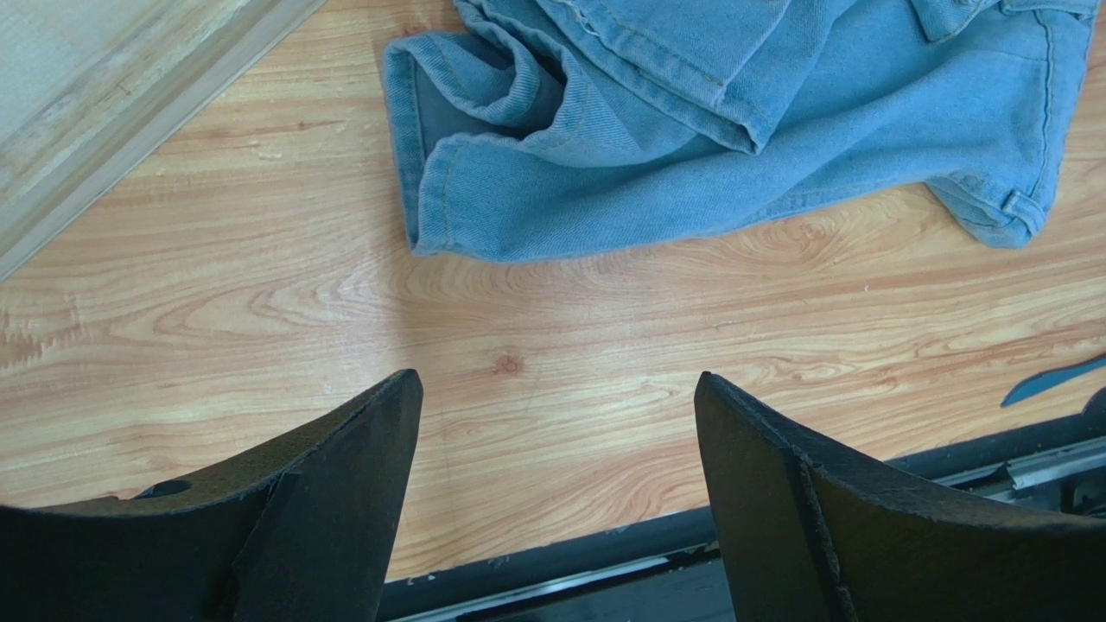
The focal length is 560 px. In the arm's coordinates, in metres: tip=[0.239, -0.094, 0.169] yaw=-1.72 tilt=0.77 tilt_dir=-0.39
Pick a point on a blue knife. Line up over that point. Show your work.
Blue knife: at (1039, 383)
Where the gripper would land: (492, 310)
Offset right in the picture ~ 0.403 m
Offset up in the picture ~ -0.061 m
Picture right, in the arm's axes = (cos(yaw), sin(yaw)) = (cos(-1.72), sin(-1.72)) = (-0.149, -0.989)
Picture up, in the arm's axes = (-sin(yaw), cos(yaw)) = (0.989, -0.149)
Move = offset right * picture right + offset up * picture up = 0.403 * (-0.149, -0.989) + (-0.061) * (0.989, -0.149) = (-0.120, -0.389) m
Target = tip + move = (0.239, -0.094) + (-0.120, -0.389) = (0.119, -0.483) m
Distance to move = sqrt((-0.120)**2 + (-0.389)**2) = 0.407 m
Lined up to begin with (within 0.02 m)? 0.407 >= 0.02, so no
